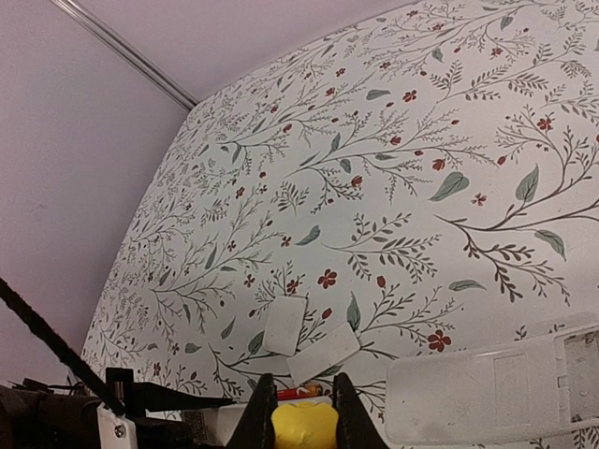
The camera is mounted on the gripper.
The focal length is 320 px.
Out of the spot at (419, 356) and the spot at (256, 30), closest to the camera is the spot at (419, 356).
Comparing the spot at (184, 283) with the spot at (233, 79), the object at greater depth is the spot at (233, 79).
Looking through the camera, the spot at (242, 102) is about 564 mm away.
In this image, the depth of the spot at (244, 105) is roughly 547 mm.
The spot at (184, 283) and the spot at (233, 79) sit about 528 mm from each other.
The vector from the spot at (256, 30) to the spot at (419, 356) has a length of 622 mm.
